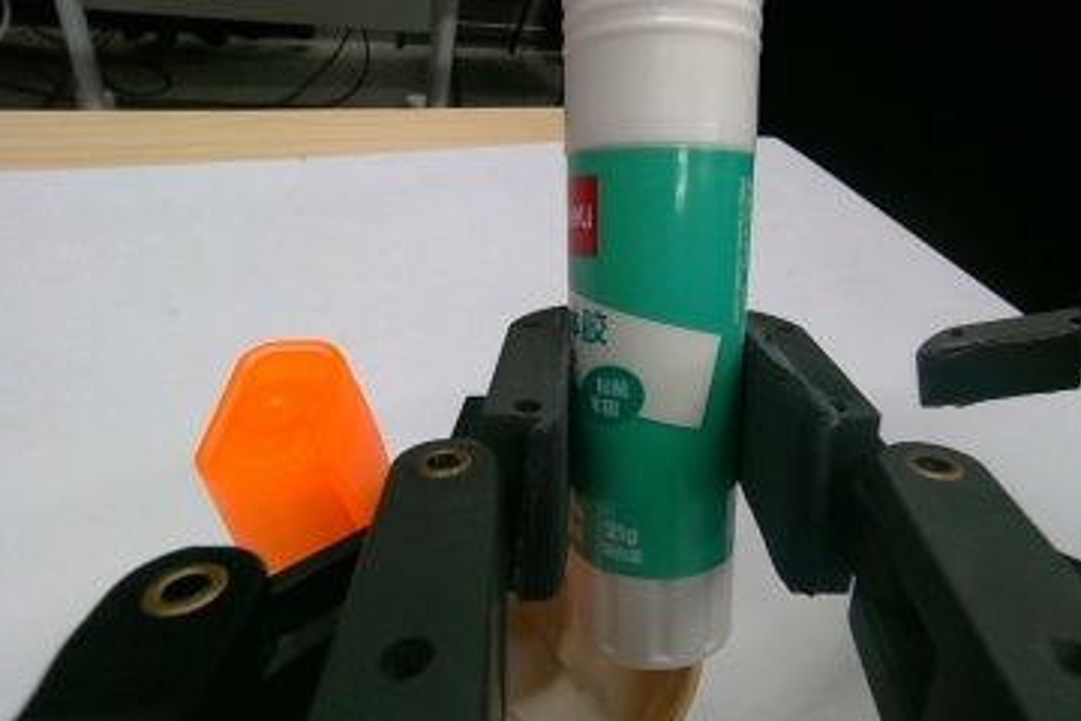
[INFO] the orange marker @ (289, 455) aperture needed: 22 mm
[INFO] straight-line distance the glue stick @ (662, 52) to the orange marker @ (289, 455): 66 mm
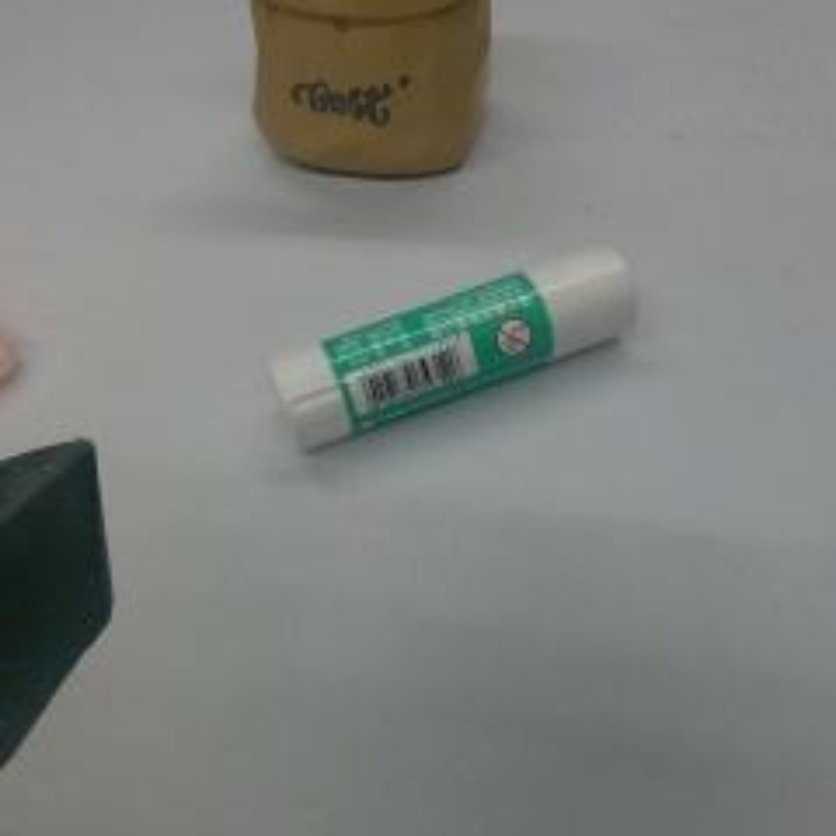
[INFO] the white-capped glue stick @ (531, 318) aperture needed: 23 mm
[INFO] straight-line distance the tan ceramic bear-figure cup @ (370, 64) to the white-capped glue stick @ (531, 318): 96 mm
